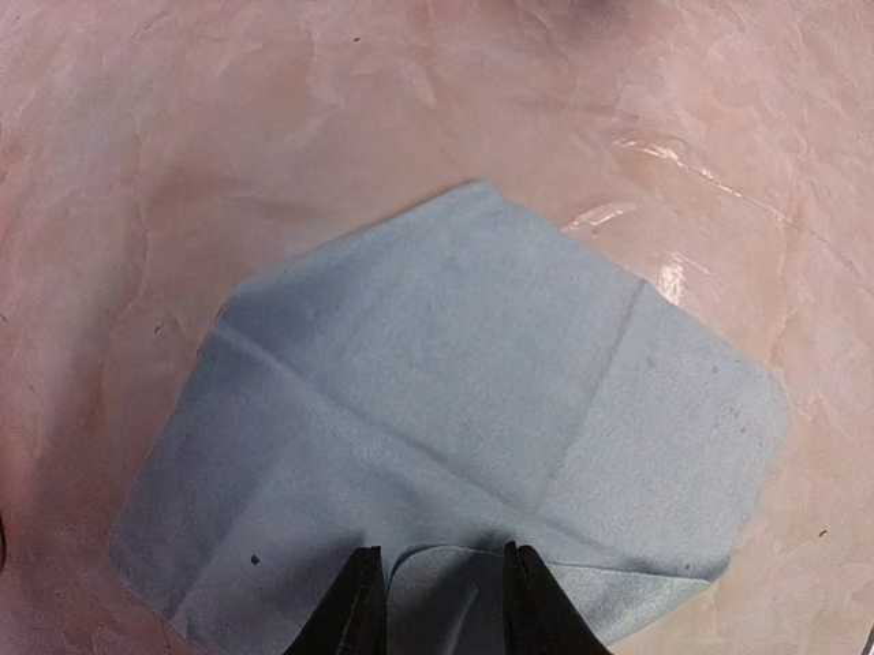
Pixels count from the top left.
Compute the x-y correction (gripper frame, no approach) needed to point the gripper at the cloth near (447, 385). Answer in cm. It's 0.1 centimeters to the right and 2.9 centimeters up.
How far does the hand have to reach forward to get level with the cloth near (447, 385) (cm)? About 2.7 centimeters along the axis.
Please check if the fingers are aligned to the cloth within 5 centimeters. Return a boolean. True
